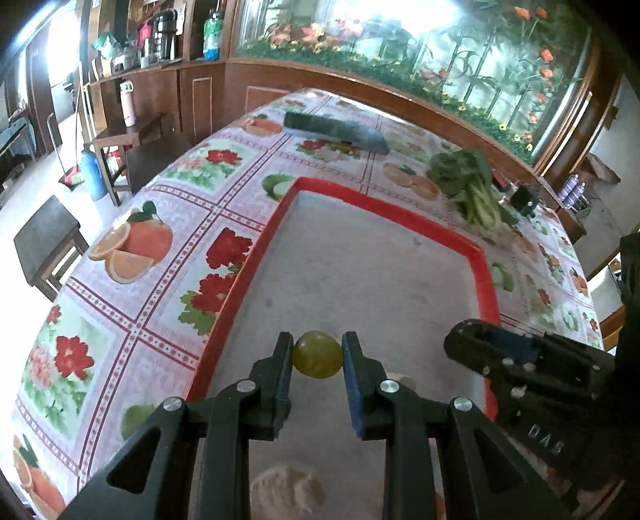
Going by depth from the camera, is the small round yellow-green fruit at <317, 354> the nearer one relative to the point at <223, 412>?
no

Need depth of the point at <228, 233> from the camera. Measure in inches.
7.5 in

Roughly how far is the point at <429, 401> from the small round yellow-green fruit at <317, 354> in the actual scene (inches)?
2.2 in

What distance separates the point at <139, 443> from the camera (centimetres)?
4.5 cm

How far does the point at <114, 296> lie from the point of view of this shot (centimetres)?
13.2 cm

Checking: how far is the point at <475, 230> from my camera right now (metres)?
0.280 m

